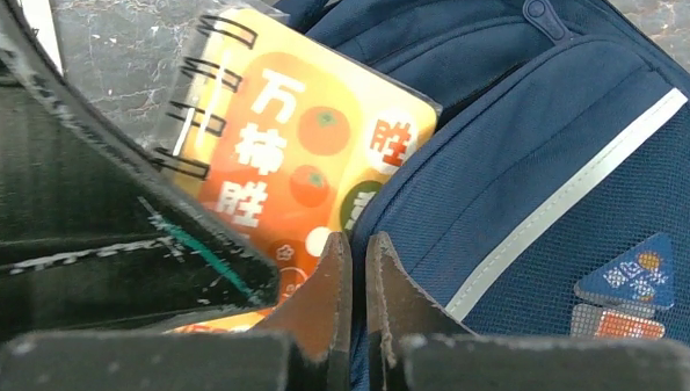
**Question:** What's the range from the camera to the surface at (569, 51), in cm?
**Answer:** 20.7 cm.

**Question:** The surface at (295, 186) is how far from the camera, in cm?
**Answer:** 15.4 cm.

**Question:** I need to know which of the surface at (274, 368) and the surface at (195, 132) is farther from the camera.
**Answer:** The surface at (195, 132).

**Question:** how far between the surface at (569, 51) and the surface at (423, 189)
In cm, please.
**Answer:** 9.7 cm.

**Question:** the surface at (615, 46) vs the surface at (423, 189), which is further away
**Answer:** The surface at (615, 46).

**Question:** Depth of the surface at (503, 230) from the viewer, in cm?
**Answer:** 20.4 cm.

